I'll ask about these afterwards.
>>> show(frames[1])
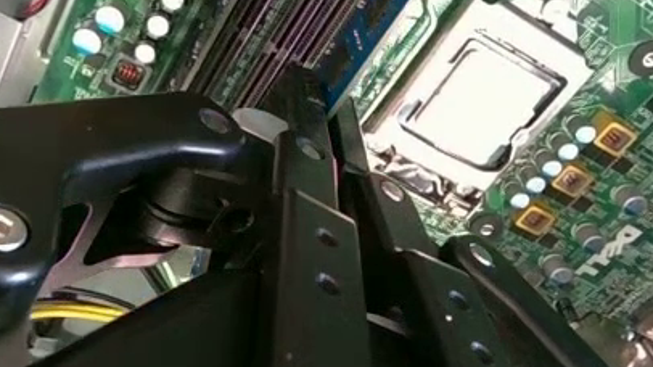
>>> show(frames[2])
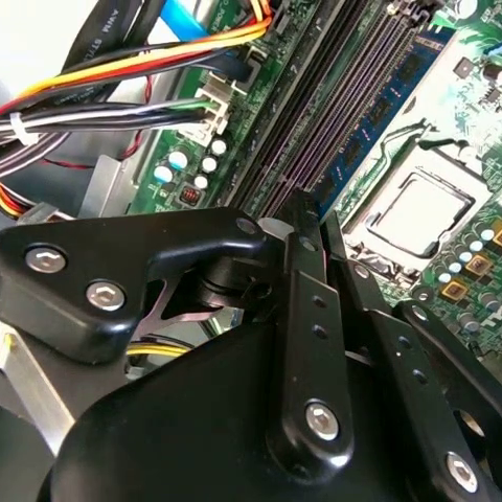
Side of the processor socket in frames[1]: right.
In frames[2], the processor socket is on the right.
